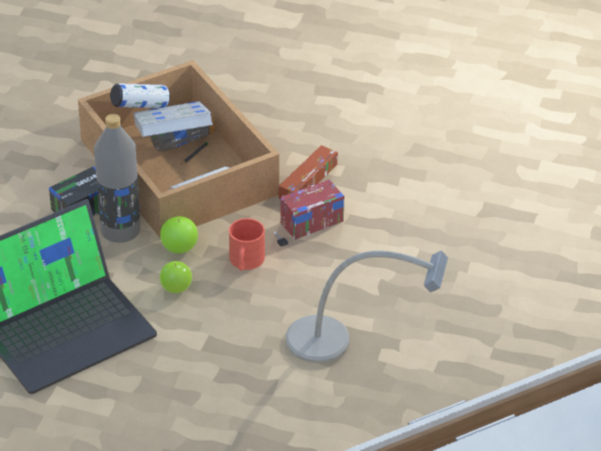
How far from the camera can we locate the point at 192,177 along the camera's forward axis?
4198 mm

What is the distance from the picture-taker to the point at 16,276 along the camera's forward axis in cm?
381.5

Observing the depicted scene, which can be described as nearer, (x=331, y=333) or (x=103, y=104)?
(x=331, y=333)

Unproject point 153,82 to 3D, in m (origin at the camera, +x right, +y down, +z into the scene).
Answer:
(-0.342, -0.333, 4.291)

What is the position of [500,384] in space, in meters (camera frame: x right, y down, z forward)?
(0.403, 0.322, 3.731)

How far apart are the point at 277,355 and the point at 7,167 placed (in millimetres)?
857

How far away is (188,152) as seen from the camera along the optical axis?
426.3cm

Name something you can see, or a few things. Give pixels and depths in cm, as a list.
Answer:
- laptop [61, 301]: 387.7 cm

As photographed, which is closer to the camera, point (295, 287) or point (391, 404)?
point (391, 404)

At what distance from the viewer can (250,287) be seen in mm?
3935

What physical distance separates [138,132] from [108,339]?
69.1 cm

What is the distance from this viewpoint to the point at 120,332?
3.81 m

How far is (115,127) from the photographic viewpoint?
385.8 centimetres

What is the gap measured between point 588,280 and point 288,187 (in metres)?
0.69

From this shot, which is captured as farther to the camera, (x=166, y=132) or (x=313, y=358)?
(x=166, y=132)

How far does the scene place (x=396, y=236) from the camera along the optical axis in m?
4.06

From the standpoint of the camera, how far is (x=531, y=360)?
378.3cm

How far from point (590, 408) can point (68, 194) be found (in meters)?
1.49
